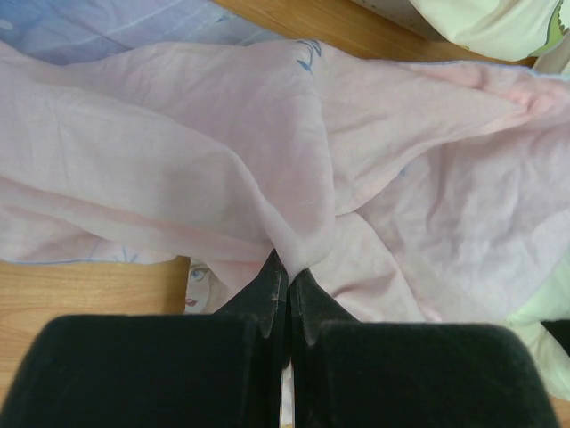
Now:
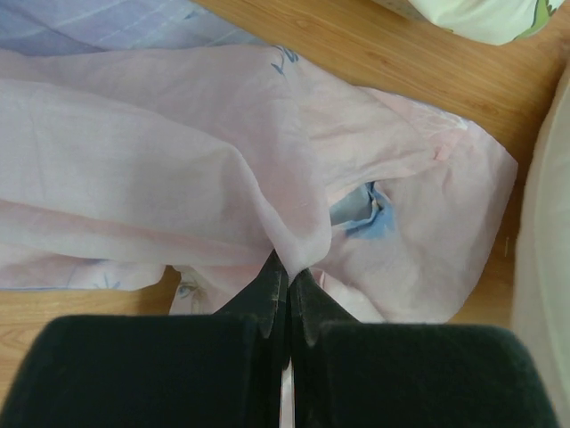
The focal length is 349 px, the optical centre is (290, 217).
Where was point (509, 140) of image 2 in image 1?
hidden
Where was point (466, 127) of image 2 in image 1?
hidden
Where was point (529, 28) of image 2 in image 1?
[542, 46]
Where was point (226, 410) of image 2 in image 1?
on the gripper
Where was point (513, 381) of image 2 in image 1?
on the gripper
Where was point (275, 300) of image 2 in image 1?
on the gripper
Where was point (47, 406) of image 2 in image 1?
on the gripper
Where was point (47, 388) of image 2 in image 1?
on the gripper
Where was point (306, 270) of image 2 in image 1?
on the gripper
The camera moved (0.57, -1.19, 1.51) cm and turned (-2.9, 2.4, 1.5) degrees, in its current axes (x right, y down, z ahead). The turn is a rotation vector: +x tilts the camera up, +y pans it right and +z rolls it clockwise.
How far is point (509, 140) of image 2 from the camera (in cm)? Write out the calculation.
Match in image 1: hidden, so can't triangulate
Estimated depth ≈ 41.1 cm
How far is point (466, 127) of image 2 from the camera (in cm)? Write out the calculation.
Match in image 1: hidden, so can't triangulate
Estimated depth ≈ 35.5 cm
